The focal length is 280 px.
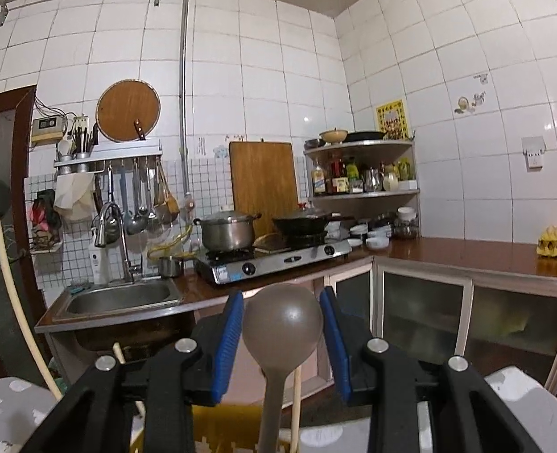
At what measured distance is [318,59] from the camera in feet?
6.188

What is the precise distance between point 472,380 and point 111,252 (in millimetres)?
1508

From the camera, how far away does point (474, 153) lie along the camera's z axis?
4.122ft

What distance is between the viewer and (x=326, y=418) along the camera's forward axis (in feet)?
3.469

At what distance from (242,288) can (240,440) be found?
848 millimetres

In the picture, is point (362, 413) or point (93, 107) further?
point (93, 107)

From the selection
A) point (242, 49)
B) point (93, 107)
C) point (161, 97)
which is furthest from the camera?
point (242, 49)

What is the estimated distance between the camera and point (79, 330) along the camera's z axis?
775mm

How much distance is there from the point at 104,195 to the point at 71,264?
1.363ft

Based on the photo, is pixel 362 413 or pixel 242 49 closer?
pixel 362 413

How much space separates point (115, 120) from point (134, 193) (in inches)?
16.63

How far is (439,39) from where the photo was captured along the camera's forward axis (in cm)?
122.8

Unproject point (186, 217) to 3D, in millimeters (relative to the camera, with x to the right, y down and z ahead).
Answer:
(-488, -49, 1406)

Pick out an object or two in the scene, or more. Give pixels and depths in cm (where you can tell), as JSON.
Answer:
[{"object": "grey spoon", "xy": [282, 322], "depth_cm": 10.3}, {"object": "chopstick", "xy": [295, 411]}]

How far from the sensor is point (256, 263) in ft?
3.619

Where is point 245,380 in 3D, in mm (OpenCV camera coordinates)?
(-146, 677, 1072)

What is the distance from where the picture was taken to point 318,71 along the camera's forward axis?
188.5cm

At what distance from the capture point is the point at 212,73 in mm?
1476
